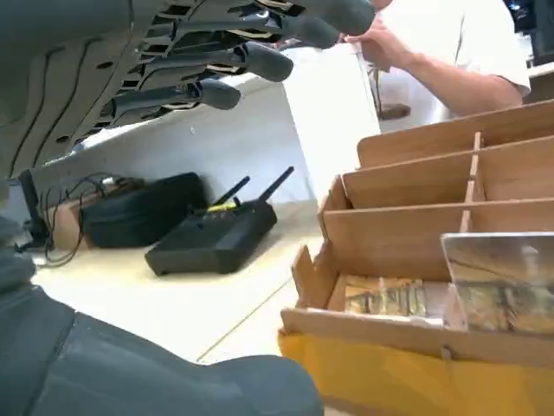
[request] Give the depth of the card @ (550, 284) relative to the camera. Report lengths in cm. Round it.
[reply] The card @ (550, 284) sits 13 cm from the camera.
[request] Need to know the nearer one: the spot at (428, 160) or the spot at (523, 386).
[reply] Comparing the spot at (428, 160) with the spot at (523, 386), the nearer to the camera is the spot at (523, 386).
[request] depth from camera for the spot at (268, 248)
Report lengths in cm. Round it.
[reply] The camera sees the spot at (268, 248) at a depth of 53 cm.
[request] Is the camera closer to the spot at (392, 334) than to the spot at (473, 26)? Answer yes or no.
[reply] Yes.
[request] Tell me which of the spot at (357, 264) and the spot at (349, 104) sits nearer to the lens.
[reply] Weighing the spot at (357, 264) against the spot at (349, 104) for camera distance, the nearer is the spot at (357, 264).
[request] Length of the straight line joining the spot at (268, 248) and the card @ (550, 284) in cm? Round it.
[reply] Measured point to point, the spot at (268, 248) and the card @ (550, 284) are 41 cm apart.
